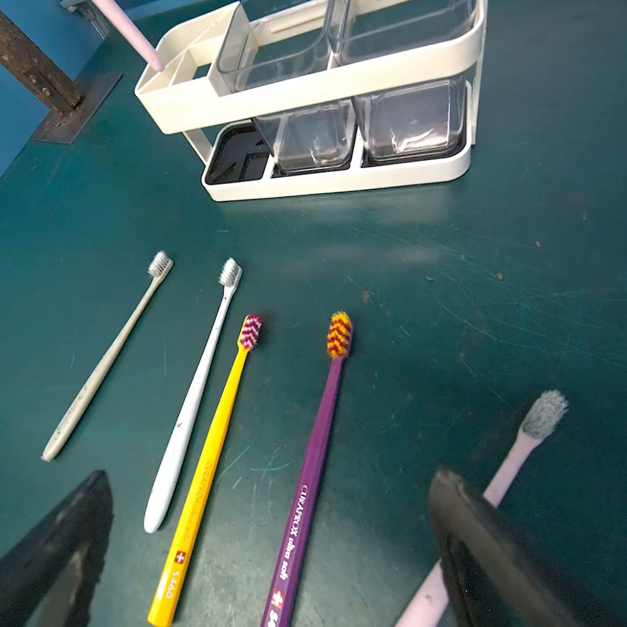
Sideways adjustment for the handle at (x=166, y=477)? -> Approximately 6.6 cm left.
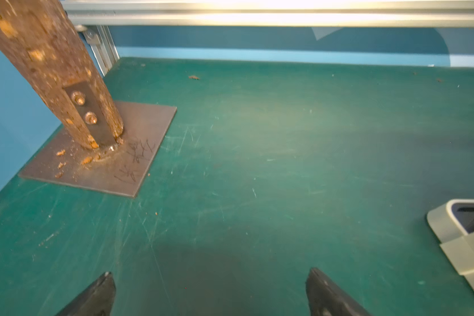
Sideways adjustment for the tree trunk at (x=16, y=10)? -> Approximately 12.6 cm left.
